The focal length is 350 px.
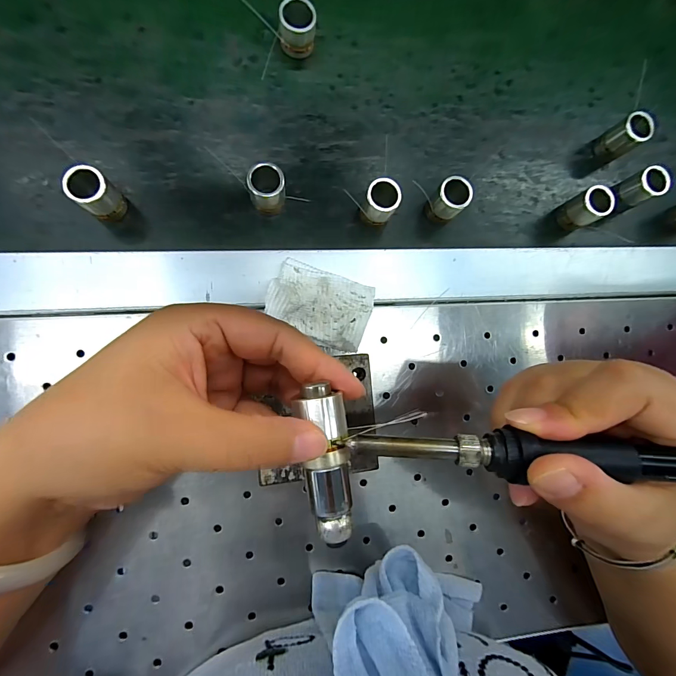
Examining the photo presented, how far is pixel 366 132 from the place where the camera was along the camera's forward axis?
26.6 centimetres

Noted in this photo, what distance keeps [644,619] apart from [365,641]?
18.8 centimetres

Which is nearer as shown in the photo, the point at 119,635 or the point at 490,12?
the point at 119,635

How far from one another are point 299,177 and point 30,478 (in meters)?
0.230

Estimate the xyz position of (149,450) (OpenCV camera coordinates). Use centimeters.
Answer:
(-6.7, 4.0, 12.5)

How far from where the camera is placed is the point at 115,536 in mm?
229

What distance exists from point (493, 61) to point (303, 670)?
1.379 ft

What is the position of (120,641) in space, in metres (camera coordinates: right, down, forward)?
(-0.138, 0.193, 0.224)

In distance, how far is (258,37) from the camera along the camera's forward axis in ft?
0.845

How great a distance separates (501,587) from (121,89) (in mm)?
448

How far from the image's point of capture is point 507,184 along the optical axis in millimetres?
281

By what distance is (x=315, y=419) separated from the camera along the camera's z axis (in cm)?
15.2

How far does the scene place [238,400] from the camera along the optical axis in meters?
0.186

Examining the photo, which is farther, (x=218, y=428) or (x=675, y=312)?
(x=675, y=312)

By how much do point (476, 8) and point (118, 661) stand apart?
21.22 inches

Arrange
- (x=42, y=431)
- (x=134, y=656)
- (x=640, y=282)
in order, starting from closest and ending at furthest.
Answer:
(x=42, y=431)
(x=134, y=656)
(x=640, y=282)

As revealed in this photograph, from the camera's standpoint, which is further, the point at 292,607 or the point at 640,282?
the point at 640,282

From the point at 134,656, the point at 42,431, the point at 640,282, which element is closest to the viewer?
the point at 42,431

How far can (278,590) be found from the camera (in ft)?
0.780

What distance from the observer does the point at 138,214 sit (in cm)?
25.0

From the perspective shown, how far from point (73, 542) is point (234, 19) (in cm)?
34.2

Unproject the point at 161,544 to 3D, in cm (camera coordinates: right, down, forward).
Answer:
(-11.5, 13.5, 23.0)

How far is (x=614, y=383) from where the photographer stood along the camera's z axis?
5.18 inches
